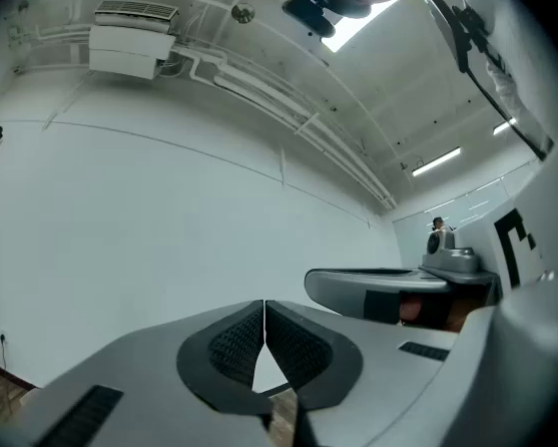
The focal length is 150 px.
Q: Identify whichever of the spot at pixel 400,196 and the spot at pixel 183,307 lies farther from the camera. Use a full sentence.
A: From the camera's viewpoint, the farther of the spot at pixel 400,196 and the spot at pixel 183,307 is the spot at pixel 400,196.
Q: What distance separates the spot at pixel 245,110 from the spot at pixel 245,142? Use a full sentence.
A: A straight line from the spot at pixel 245,110 to the spot at pixel 245,142 would be 2.3 feet long.
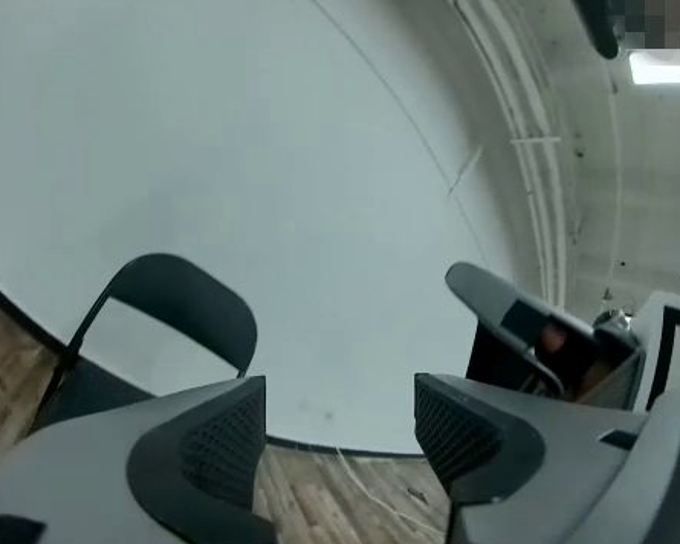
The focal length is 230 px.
Q: Identify whichever of the spot at pixel 485,124 and the spot at pixel 355,315 lies farther from the camera. Use a full sentence.
A: From the camera's viewpoint, the farther of the spot at pixel 485,124 and the spot at pixel 355,315 is the spot at pixel 485,124.
Q: What distance separates the spot at pixel 355,315 from the spot at pixel 301,364? Use a full sentence.
A: A straight line from the spot at pixel 355,315 to the spot at pixel 301,364 would be 1.3 feet long.
